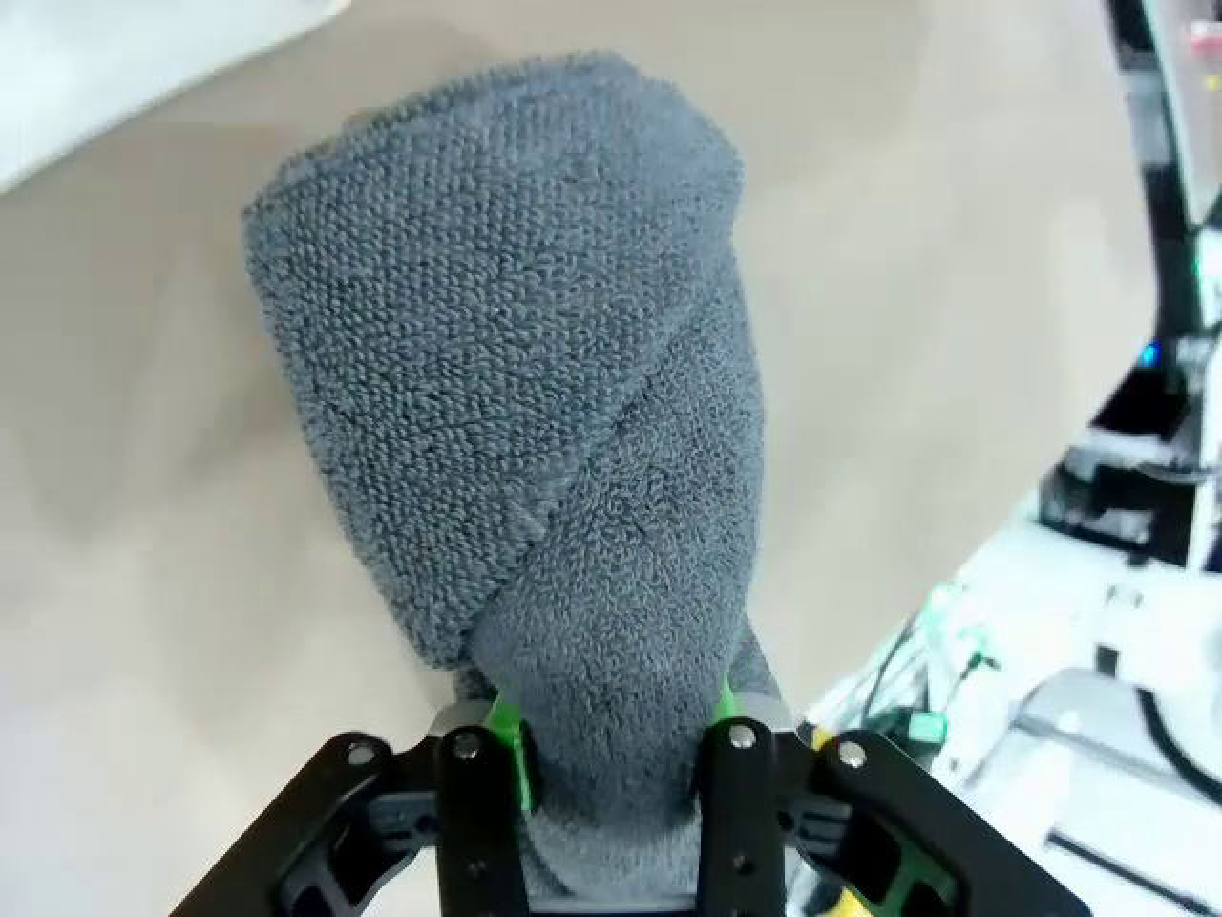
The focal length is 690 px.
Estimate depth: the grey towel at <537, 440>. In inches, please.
4.0 inches.
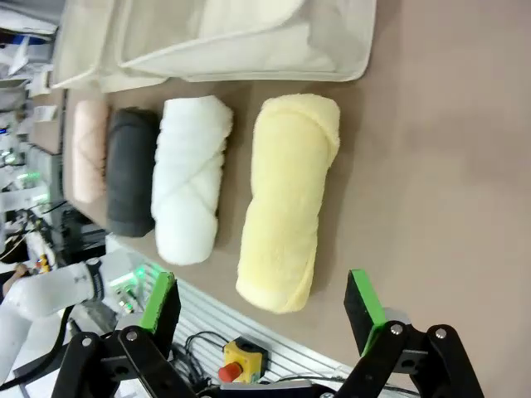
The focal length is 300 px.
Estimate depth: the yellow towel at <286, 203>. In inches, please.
10.5 inches.
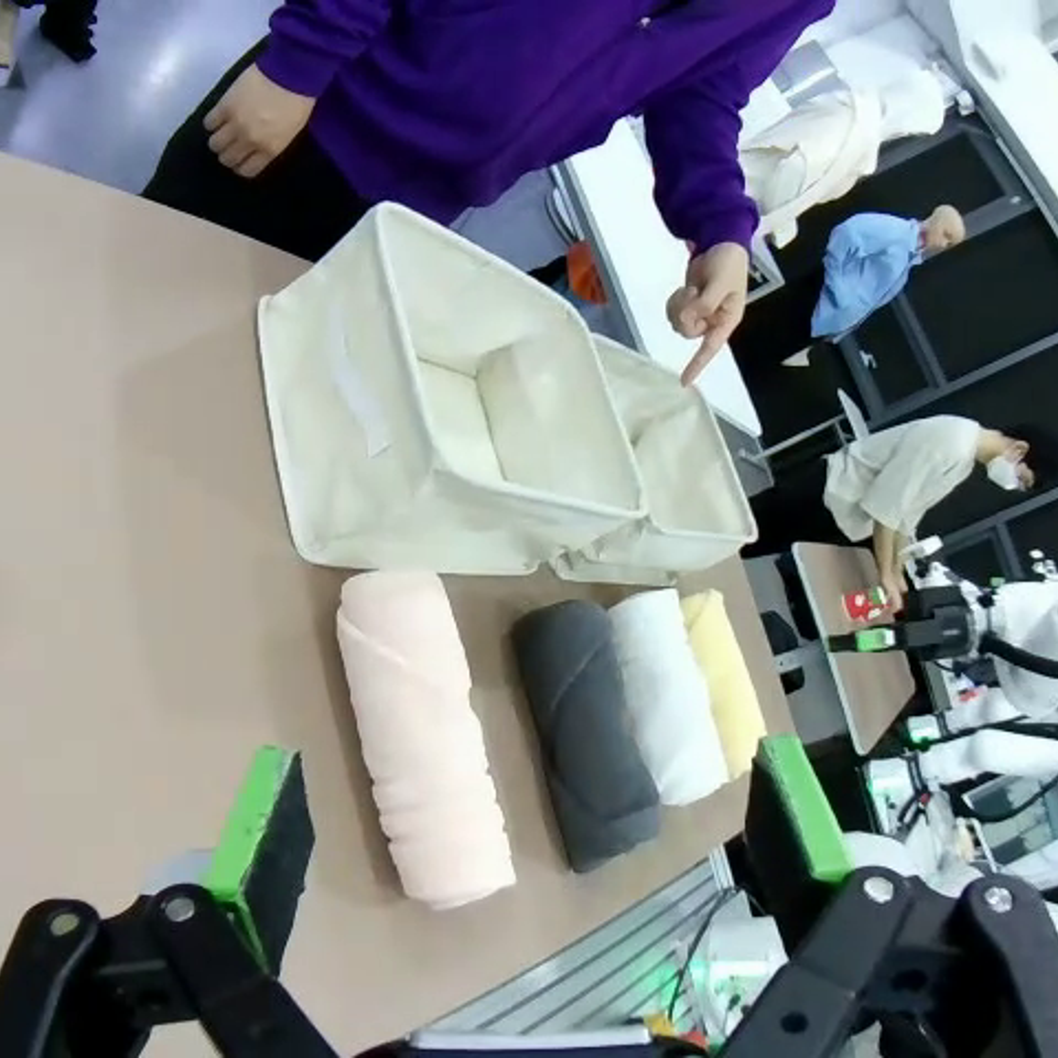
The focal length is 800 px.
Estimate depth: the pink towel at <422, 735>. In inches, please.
18.7 inches.
